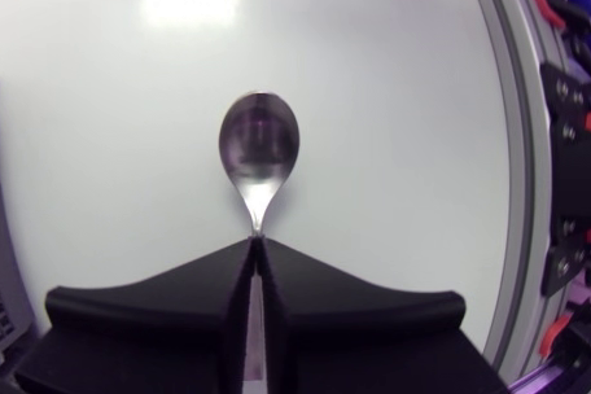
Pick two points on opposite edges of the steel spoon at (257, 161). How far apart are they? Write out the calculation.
Physical size: about 2.7 cm
Edge pixels: (222, 161), (296, 161)
Apparent size = 296 - 222 = 74 px
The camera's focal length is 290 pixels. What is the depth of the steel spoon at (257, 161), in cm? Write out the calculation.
Depth = focal length * physical size / apparent size = 290 * 2.7 / 74 = 10.6 cm
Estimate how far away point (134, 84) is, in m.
0.127
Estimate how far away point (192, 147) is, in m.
0.129
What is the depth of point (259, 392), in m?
0.129
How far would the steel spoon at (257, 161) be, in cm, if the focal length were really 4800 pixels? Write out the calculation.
Depth = focal length * physical size / apparent size = 4800 * 2.7 / 74 = 175.1 cm
